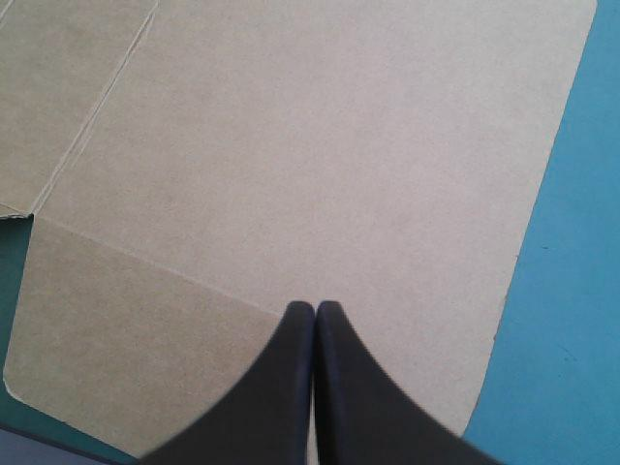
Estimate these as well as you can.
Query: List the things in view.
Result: Brown cardboard, blue surface, dark gripper
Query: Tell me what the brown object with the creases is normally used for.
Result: Cardboard like this is normally used for packing, storing or shipping things.
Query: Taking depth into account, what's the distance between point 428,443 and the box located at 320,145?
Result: 0.250m
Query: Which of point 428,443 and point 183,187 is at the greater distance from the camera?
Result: point 183,187
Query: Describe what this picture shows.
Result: A close view from above of creased brown cardboard with flaps lying on a blue surface, with a dark gripper at the bottom edge.
